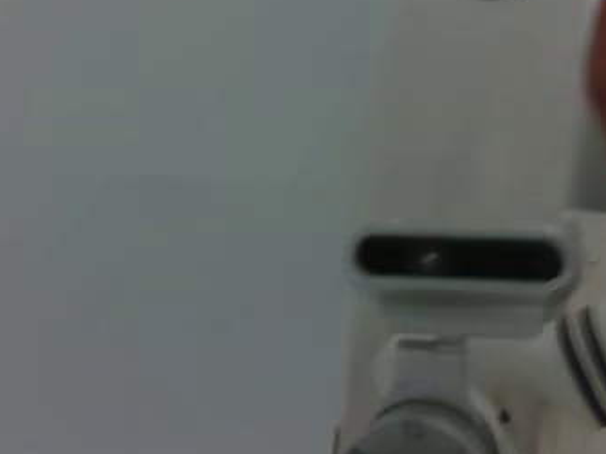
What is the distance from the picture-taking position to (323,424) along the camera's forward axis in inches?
30.36

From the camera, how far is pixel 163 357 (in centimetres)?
77.1

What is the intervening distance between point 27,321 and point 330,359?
8.44 inches

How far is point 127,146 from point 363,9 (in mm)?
191

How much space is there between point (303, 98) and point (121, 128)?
130 millimetres

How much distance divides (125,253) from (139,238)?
0.014 metres

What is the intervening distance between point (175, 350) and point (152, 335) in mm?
19

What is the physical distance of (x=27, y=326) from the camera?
77.0 cm

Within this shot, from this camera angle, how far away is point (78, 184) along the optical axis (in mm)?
767

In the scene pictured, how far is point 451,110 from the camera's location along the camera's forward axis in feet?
6.017

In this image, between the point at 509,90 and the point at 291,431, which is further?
the point at 509,90

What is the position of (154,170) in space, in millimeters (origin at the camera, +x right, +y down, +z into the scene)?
(-105, -40, 766)

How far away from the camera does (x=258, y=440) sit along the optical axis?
77.3 cm

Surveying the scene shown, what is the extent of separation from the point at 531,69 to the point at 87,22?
120.5 centimetres

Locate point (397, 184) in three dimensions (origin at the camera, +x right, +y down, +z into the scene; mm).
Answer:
(157, -71, 1836)

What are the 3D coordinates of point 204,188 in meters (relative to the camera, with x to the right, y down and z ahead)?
(-0.069, -0.027, 0.767)

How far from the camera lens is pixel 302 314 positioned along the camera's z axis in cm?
77.0

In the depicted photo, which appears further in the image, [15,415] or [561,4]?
[561,4]

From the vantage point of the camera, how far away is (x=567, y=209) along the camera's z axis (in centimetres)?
184.8

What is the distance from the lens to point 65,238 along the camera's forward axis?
30.23 inches

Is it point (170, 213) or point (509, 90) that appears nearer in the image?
point (170, 213)
